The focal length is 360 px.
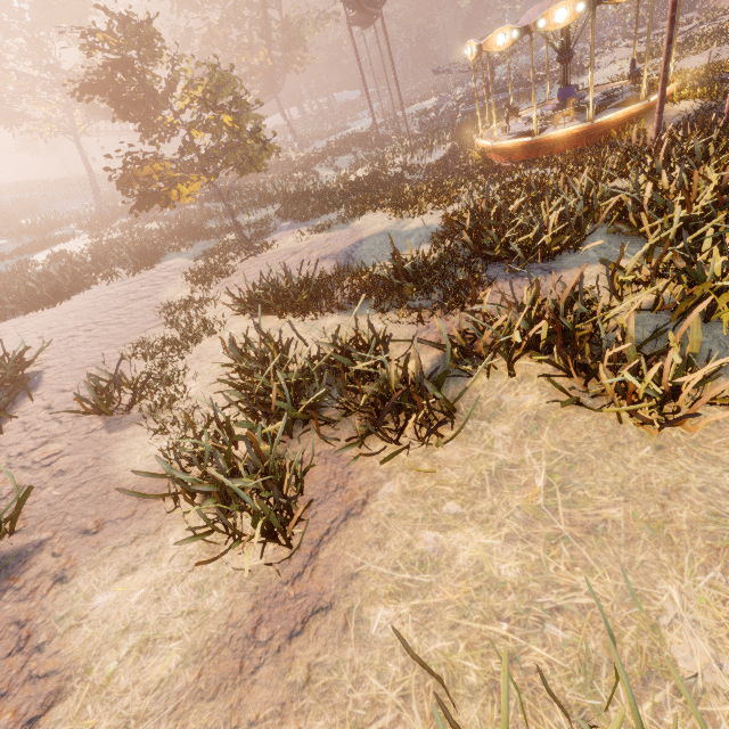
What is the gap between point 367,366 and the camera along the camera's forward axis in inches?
241

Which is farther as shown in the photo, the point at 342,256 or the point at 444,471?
the point at 342,256

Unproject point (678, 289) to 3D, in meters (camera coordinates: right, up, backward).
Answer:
(4.89, 1.16, -5.68)

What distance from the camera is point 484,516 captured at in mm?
3988

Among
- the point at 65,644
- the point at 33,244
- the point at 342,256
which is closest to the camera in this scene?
the point at 65,644

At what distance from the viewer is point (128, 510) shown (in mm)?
5359

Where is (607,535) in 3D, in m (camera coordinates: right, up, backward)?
(2.32, -1.64, -3.48)

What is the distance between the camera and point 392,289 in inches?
326

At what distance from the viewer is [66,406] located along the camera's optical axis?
8047mm

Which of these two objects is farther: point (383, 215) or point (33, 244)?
point (33, 244)

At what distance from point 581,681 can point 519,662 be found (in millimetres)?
432

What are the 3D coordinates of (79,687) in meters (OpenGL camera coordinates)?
(-2.77, -3.13, -3.54)

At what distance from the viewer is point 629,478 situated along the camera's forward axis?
3.81 metres

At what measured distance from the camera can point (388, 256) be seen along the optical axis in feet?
34.4

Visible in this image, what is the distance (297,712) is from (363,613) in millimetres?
895

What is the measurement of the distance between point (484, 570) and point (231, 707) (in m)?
2.57

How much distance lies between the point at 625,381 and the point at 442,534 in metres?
2.86

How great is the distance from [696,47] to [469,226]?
2859 cm

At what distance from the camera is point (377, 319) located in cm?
800

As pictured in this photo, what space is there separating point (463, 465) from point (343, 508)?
1.60 meters

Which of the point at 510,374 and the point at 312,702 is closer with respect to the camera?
the point at 312,702

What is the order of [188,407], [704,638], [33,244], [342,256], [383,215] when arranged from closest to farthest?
[704,638] → [188,407] → [342,256] → [383,215] → [33,244]

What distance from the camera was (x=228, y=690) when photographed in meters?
3.30
